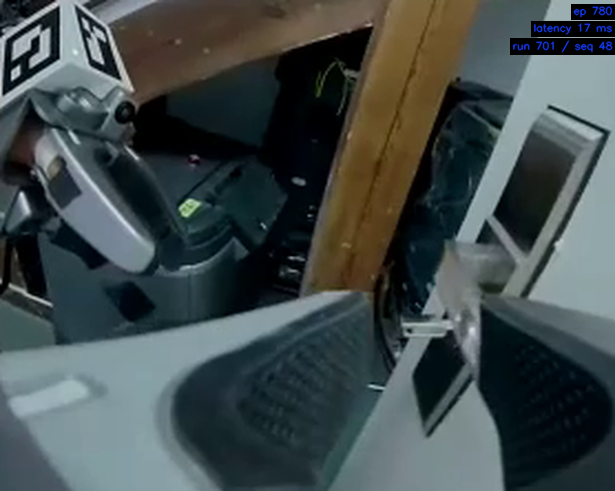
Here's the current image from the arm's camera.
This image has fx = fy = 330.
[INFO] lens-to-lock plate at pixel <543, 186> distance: 18 cm
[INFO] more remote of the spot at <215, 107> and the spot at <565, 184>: the spot at <215, 107>
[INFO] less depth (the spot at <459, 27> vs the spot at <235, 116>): the spot at <459, 27>
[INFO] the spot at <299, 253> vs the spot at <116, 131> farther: the spot at <299, 253>
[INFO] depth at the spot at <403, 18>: 43 cm
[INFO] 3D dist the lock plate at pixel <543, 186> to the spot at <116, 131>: 30 cm
